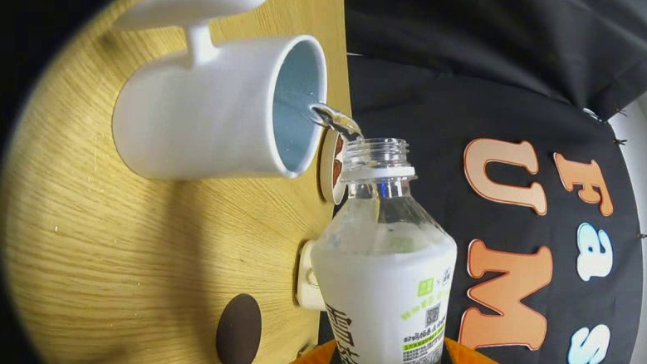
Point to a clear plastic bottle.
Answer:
[387,284]

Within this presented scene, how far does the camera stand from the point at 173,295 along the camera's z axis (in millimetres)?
169

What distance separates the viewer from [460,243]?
1.892ft

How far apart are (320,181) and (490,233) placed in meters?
0.457

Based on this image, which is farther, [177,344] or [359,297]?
[177,344]

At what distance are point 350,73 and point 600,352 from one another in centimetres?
143.2

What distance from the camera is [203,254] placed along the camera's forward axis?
0.208m

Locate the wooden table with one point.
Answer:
[129, 251]

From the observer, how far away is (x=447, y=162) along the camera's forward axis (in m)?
0.693

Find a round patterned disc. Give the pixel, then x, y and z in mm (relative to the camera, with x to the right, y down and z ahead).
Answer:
[330, 168], at (11, -26, 448)

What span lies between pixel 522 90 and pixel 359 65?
648mm

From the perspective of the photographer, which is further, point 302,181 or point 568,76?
point 568,76

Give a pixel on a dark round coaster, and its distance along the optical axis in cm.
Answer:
[238, 332], 23.1 cm

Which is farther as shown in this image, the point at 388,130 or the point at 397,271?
the point at 388,130

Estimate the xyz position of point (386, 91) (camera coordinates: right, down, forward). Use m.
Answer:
(0.188, -0.348, 0.845)

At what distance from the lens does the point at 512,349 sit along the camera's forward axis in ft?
1.399

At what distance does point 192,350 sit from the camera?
6.62 inches

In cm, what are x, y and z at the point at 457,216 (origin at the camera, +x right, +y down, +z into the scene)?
(32.9, 9.2, 61.2)

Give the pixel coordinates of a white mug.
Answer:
(213, 114)

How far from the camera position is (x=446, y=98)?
0.807 m

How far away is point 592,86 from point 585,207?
2.182 ft

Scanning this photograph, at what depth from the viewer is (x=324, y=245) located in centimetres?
9.4
